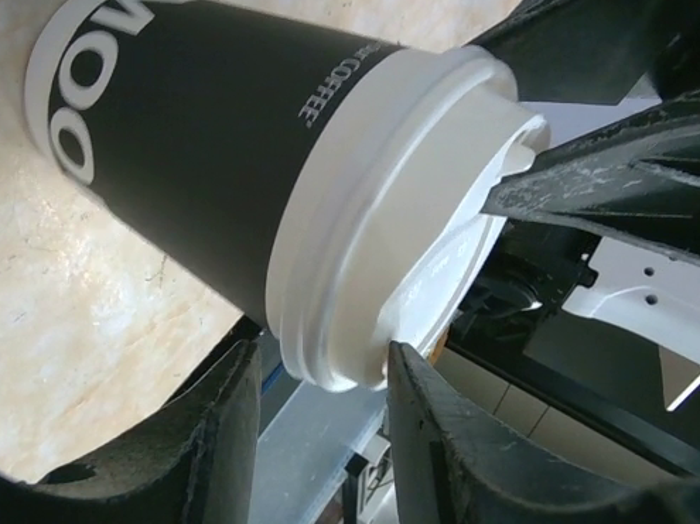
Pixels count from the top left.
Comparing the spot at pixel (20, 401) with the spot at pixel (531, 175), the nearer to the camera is the spot at pixel (531, 175).
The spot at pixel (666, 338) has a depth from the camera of 16.7 in.
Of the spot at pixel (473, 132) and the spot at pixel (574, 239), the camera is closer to the spot at pixel (473, 132).
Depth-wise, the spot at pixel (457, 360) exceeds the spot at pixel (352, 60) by 167.4 in.
